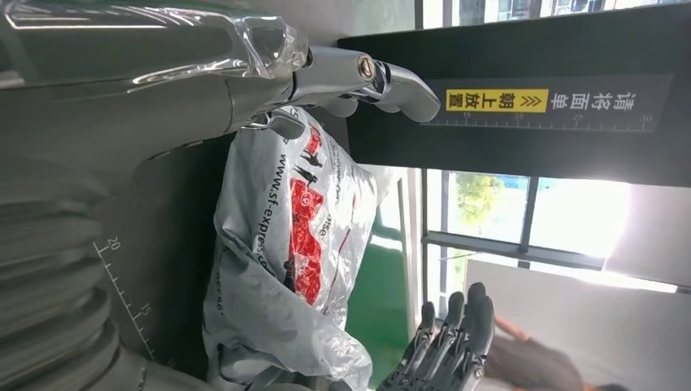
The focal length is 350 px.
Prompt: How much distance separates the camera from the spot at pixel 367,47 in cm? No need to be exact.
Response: 36

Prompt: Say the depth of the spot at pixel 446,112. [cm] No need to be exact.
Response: 35

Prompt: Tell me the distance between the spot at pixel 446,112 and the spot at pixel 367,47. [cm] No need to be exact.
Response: 11

